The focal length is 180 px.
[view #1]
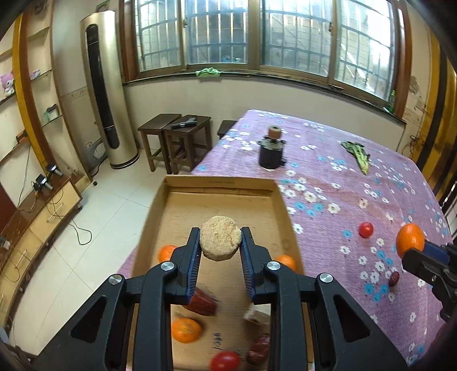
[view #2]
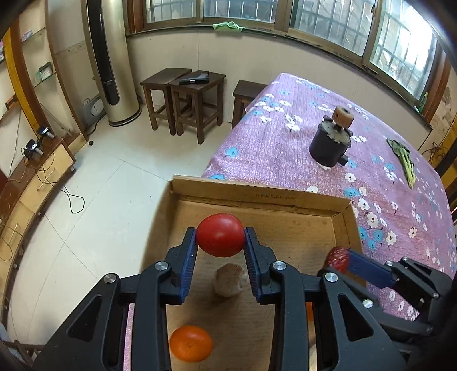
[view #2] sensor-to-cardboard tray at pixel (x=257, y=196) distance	17cm.
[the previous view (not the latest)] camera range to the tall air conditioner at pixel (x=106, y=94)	122cm.
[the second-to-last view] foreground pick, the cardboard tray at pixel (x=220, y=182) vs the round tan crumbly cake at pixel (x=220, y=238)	The round tan crumbly cake.
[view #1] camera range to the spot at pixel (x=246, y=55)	119cm.
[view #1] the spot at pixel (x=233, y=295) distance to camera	19cm.
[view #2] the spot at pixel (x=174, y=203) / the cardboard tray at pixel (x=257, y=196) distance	8cm.
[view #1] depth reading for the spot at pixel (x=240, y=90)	123cm.
